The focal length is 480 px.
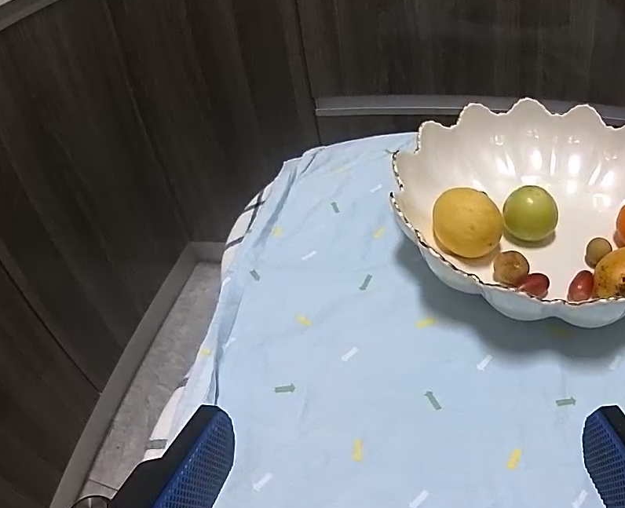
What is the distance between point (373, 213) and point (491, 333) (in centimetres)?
17.5

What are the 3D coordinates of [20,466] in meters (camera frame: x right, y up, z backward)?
(-0.513, -0.336, -0.648)

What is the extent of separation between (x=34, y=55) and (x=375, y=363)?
2.390 ft

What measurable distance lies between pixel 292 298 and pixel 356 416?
12.0 centimetres

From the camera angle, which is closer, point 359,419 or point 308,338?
point 359,419

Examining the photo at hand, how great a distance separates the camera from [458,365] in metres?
0.317

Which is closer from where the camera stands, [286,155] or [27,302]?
[27,302]

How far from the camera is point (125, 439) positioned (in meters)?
0.873

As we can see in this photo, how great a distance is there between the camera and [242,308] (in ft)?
1.277

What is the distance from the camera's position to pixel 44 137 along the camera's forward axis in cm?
70.9

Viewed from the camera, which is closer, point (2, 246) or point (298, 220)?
point (298, 220)

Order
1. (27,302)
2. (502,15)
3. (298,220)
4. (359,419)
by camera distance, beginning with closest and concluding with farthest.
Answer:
(359,419) → (298,220) → (502,15) → (27,302)

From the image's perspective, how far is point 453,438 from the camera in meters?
0.276

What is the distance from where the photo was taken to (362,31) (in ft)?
2.353

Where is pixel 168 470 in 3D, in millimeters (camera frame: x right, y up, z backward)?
(-30, -41, -85)

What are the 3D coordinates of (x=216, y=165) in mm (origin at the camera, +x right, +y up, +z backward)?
(-203, 183, -983)

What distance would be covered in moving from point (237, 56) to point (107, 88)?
0.267m

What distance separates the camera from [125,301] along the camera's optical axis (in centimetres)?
95.0

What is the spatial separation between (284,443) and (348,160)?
334mm

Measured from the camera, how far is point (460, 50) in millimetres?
690

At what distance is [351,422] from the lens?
0.299 m

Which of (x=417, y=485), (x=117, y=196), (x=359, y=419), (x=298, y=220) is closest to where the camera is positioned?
(x=417, y=485)

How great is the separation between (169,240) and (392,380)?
876mm
